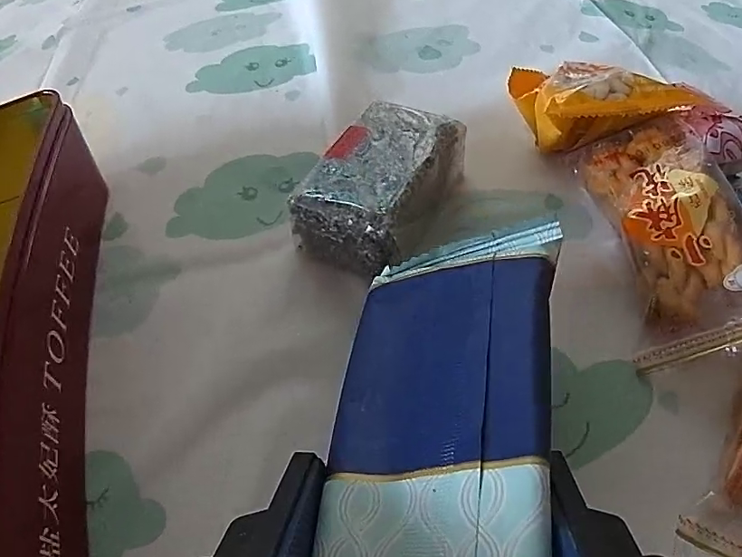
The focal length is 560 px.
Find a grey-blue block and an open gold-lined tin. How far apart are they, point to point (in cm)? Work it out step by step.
Grey-blue block: pixel (378, 185), depth ~ 16.6 cm
Open gold-lined tin: pixel (43, 343), depth ~ 13.1 cm
Difference in the image plane ~ 10.6 cm
Depth difference = 16.6 - 13.1 = 3.5 cm
Straight-line distance = sqrt(difference in the image plane**2 + depth difference**2) = sqrt(10.6**2 + 3.5**2) = 11.2 cm
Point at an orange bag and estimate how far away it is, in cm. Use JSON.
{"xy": [595, 99], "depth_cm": 17.5}
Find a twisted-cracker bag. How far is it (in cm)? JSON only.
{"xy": [695, 244], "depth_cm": 15.6}
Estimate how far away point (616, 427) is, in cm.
15.5
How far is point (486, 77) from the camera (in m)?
0.243
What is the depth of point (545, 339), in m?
0.115
